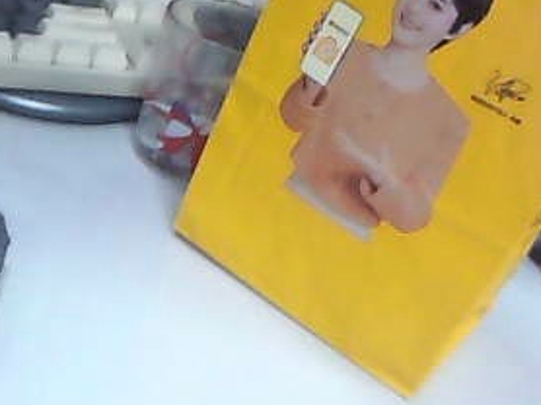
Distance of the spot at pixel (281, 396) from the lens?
0.397 m.

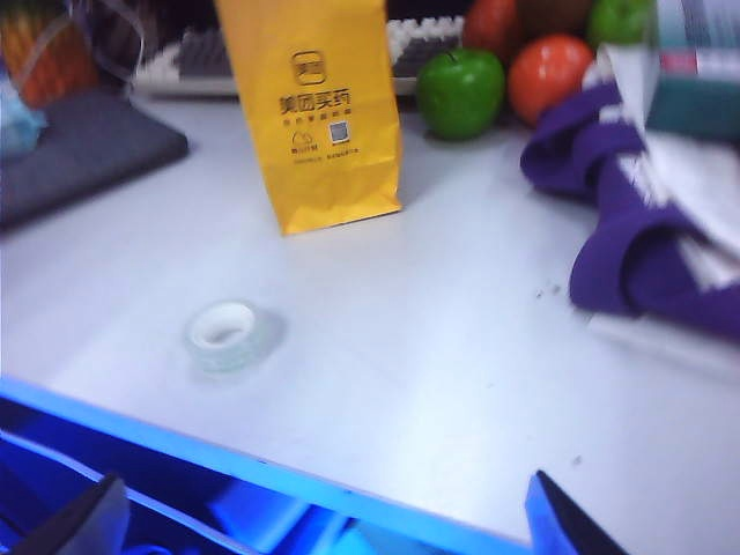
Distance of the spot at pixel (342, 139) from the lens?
0.360 m.

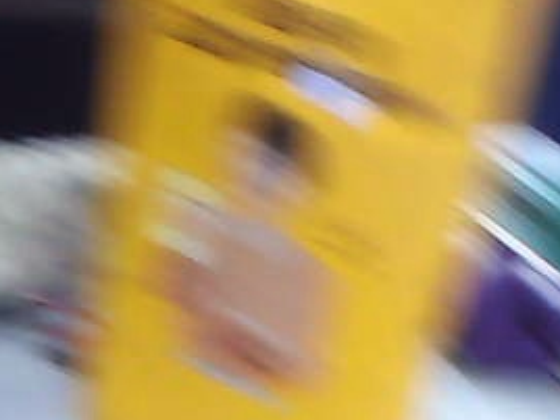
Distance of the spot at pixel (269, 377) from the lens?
0.422 m.

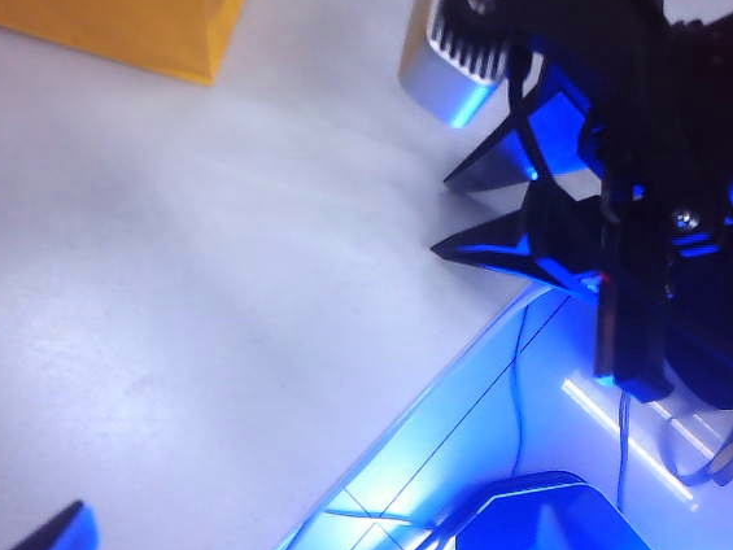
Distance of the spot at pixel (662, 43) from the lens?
0.167 m.

